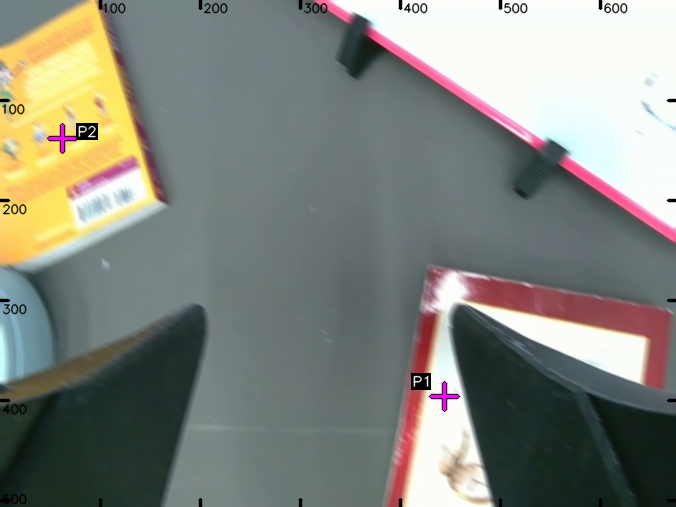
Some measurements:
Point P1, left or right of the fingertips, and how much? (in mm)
63 millimeters to the right.
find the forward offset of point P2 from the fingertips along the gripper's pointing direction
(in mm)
Approx. 198 millimeters.
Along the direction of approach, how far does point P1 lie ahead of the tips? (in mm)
Approx. 8 millimeters.
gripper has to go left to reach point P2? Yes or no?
Yes.
